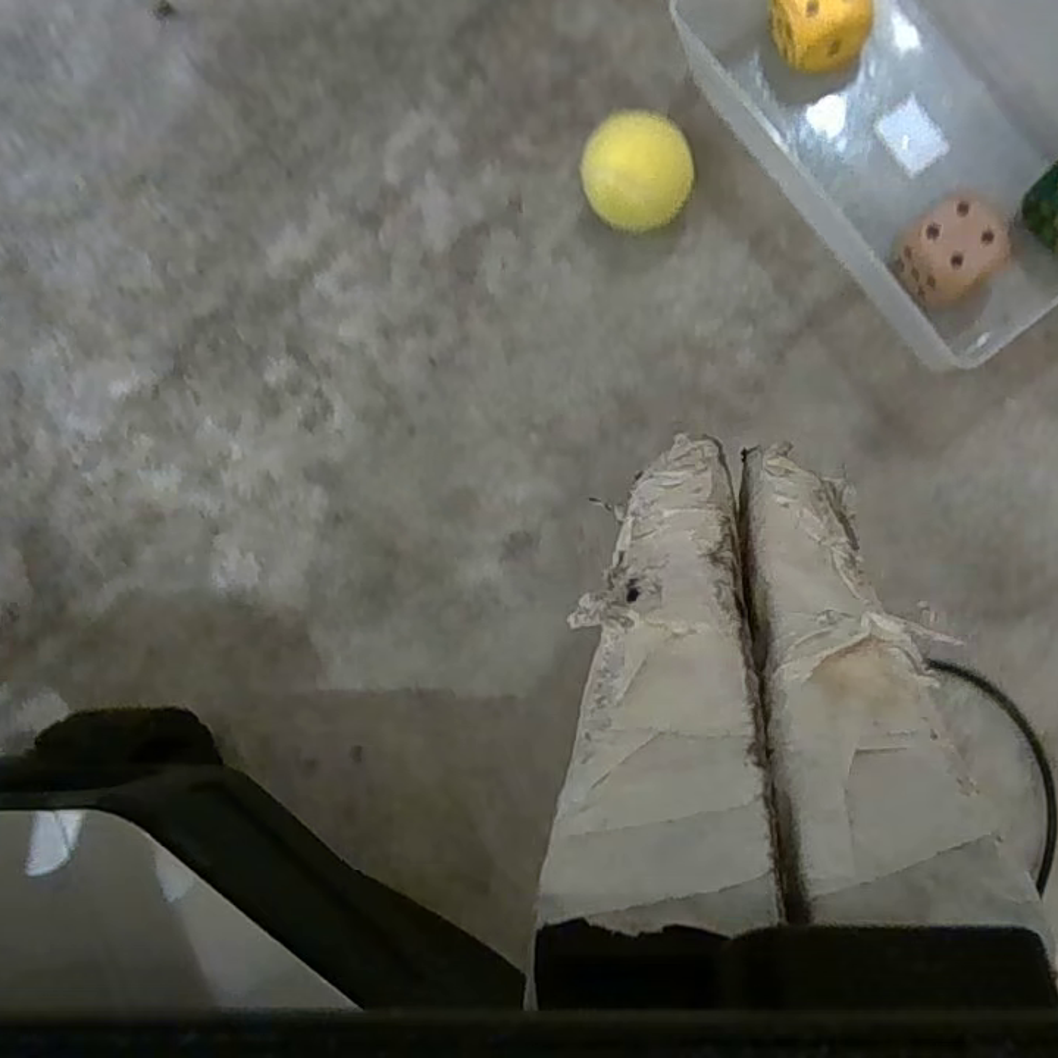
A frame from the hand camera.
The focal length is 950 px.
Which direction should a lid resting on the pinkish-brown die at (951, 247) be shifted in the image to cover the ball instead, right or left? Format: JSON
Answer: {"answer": "left"}
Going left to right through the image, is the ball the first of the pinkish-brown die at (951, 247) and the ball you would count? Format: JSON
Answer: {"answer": "yes"}
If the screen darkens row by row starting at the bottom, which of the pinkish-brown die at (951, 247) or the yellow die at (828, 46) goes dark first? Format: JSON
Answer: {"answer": "the pinkish-brown die"}
